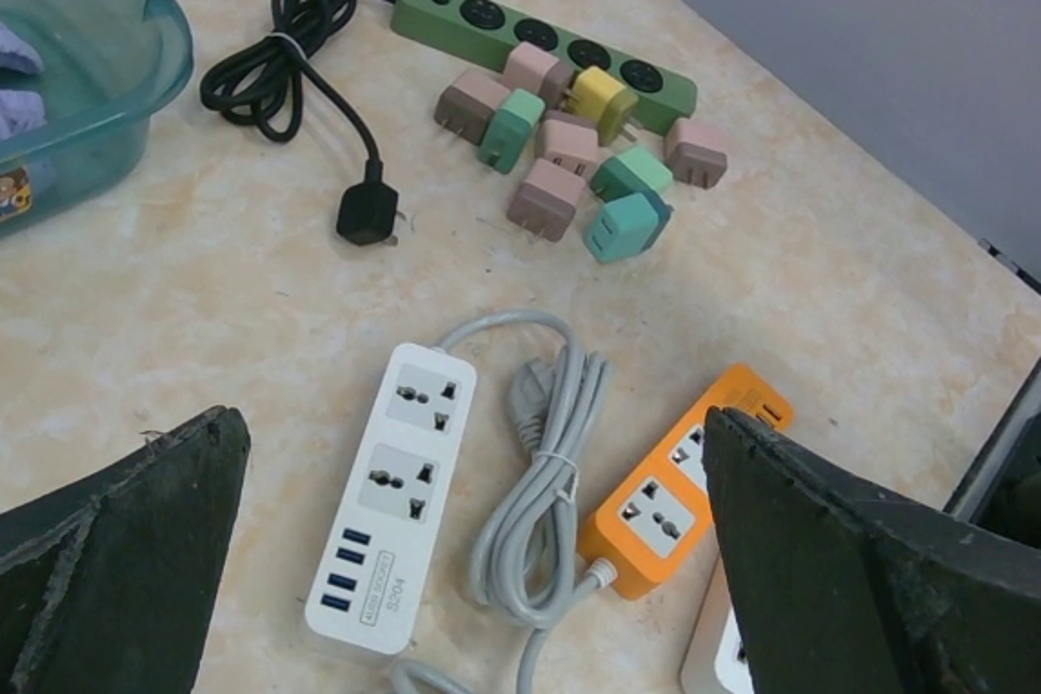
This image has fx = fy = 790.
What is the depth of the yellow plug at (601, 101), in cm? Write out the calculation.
Actual size ≈ 4.8 cm
Edges: (575, 79), (623, 120)
Size in pixels = √((623 - 575)² + (120 - 79)²) = 63 px
Depth = focal length × actual size / size in pixels = 790 × 4.8 / 63 = 60.2 cm
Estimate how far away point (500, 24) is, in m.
0.61
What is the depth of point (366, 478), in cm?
38.0
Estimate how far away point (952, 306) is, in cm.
61.8
